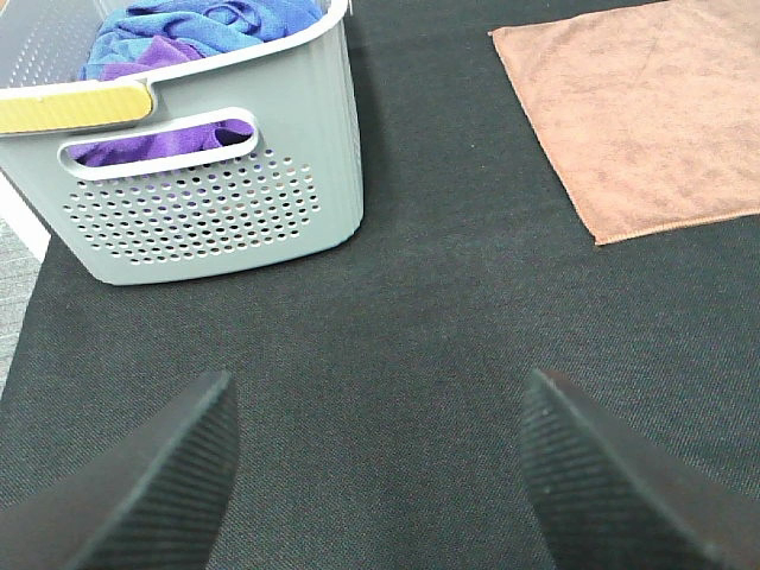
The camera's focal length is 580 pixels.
grey basket (x, y): x=213, y=203
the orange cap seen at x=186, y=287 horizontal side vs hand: not in the image
